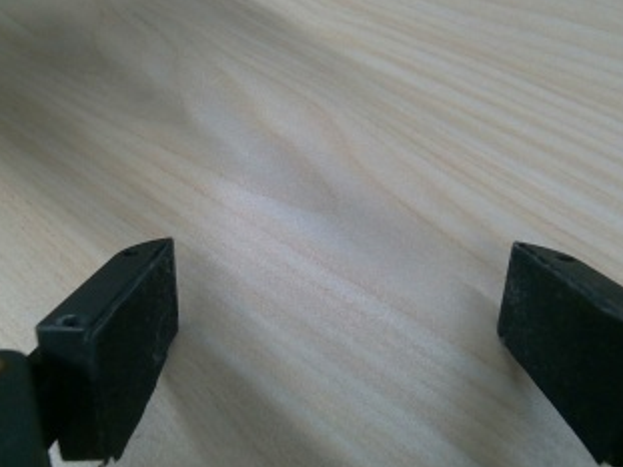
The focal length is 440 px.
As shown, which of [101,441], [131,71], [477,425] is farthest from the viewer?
[131,71]

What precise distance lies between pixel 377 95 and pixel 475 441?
10.3 cm

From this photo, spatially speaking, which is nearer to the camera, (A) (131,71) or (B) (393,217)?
(B) (393,217)

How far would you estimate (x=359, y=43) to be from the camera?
15.5 cm

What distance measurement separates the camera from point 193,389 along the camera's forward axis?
99mm

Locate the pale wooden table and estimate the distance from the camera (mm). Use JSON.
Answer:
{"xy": [393, 123], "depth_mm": 138}

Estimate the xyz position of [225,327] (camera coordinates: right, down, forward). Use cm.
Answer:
(-2.1, 2.3, 10.6)

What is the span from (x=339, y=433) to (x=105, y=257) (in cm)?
7.4

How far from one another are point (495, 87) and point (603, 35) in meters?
0.051

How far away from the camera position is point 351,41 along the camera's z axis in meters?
0.155

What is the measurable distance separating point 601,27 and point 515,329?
135mm

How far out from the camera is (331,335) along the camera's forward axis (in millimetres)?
106

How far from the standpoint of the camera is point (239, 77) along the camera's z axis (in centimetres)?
14.5

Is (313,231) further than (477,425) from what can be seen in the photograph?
Yes

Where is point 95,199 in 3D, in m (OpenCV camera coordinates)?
(-0.062, -0.010, 0.122)

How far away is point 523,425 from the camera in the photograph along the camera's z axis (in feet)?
0.322

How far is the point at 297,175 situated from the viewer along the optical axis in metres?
0.128

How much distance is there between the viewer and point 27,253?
0.113 m
